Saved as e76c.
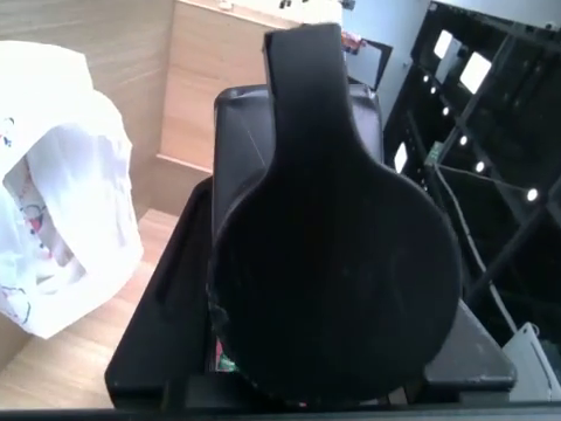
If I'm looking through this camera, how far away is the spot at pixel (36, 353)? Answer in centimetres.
Looking through the camera, the spot at pixel (36, 353) is about 50.3 centimeters away.
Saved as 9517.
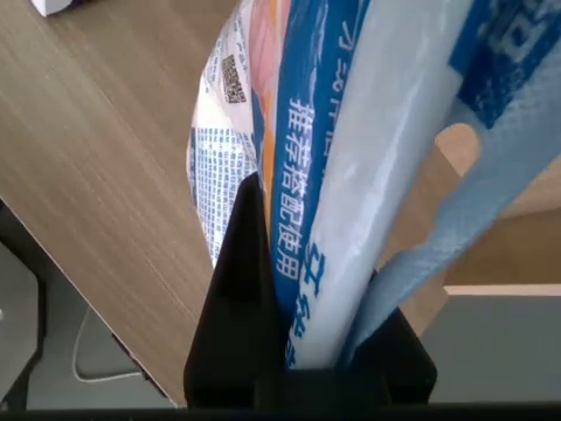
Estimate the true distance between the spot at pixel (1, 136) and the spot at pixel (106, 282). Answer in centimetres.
The 3D distance between the spot at pixel (1, 136) and the spot at pixel (106, 282) comes to 16.4 centimeters.
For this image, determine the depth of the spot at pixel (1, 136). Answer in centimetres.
The photo places the spot at pixel (1, 136) at a depth of 32.3 centimeters.
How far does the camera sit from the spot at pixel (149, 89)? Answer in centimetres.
The estimated depth of the spot at pixel (149, 89) from the camera is 39.7 centimeters.
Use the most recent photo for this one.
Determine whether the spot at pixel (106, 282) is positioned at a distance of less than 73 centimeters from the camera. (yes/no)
yes
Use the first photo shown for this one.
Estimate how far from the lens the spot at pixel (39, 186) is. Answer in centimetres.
The camera sees the spot at pixel (39, 186) at a depth of 44.9 centimeters.
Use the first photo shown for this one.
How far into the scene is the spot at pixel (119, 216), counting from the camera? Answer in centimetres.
The camera is separated from the spot at pixel (119, 216) by 54.8 centimeters.
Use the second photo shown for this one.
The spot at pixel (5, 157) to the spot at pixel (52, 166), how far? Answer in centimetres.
In the real scene, the spot at pixel (5, 157) and the spot at pixel (52, 166) are separated by 3.9 centimeters, point to point.
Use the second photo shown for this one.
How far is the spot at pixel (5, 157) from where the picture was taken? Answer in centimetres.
By my estimate, the spot at pixel (5, 157) is 32.1 centimeters from the camera.
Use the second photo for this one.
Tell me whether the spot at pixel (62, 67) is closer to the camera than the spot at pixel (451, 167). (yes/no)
yes
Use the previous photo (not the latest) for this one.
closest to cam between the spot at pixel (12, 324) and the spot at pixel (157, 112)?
Of the spot at pixel (157, 112) and the spot at pixel (12, 324), the one nearer the lens is the spot at pixel (12, 324).
